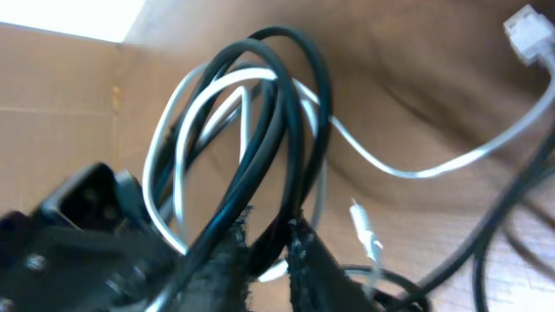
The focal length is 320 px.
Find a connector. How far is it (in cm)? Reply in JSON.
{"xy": [532, 31], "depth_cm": 14.4}
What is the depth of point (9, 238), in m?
0.143
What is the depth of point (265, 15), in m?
0.319
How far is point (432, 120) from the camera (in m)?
0.179
